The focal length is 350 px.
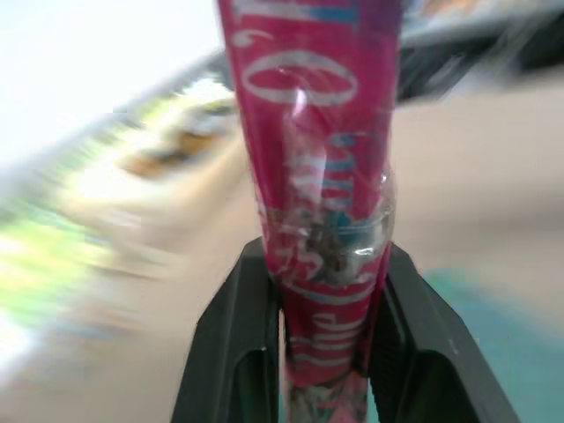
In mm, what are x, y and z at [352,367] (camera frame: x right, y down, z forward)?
(15, 32, 72)

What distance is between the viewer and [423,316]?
59 millimetres

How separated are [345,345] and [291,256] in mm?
23

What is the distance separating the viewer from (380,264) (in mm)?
63

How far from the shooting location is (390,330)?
0.06m

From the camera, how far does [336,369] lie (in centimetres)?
7.1

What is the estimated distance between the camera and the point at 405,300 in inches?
2.42

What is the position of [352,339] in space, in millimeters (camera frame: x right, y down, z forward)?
(14, 25, 68)

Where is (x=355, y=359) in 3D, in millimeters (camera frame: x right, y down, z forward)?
(15, 30, 72)

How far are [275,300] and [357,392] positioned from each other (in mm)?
33

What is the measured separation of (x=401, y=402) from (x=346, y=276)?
2.4 cm

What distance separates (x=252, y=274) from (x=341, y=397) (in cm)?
3.6

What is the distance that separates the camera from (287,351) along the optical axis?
0.248 ft

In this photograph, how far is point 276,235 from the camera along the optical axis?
0.06m

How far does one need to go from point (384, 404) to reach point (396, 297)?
0.02 meters

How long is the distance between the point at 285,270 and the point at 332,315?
1.3 centimetres

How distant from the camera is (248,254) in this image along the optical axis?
0.233 feet

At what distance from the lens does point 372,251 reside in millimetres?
60
